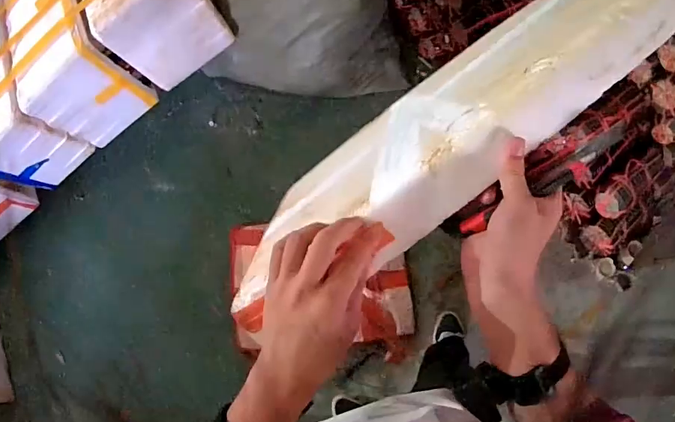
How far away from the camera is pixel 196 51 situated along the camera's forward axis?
4.541 feet

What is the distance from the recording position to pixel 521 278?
35.3 cm

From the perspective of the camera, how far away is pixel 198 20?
1.260 metres

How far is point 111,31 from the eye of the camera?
1130 millimetres

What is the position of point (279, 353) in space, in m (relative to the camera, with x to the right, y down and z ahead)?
(-0.047, 0.113, 0.351)

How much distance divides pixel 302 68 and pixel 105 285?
112.4 centimetres

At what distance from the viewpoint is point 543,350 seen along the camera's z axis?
0.355 meters

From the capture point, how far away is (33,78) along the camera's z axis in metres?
1.102

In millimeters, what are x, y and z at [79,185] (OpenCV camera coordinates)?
(-1065, -70, 1679)

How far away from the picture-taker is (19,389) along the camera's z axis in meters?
1.443

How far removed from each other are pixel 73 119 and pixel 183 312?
0.802 m

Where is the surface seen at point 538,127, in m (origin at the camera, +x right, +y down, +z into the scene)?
(0.173, -0.070, 0.367)

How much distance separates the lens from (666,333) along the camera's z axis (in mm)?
1360

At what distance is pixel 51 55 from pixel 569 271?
1.896 metres

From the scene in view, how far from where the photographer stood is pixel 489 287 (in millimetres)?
356

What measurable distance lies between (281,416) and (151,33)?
3.974 ft
